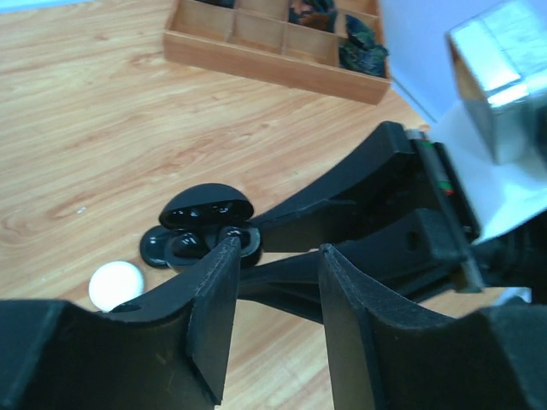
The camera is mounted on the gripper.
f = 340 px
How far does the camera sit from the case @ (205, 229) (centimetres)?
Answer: 16.3 centimetres or so.
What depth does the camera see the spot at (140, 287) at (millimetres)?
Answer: The spot at (140, 287) sits about 328 millimetres away.
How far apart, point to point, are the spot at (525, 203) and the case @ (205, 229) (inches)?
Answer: That's roughly 5.2 inches.
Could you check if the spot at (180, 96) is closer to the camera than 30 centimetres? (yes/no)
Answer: no
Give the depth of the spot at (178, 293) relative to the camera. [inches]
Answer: 3.4 inches.
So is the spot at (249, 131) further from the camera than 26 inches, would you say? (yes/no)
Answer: no
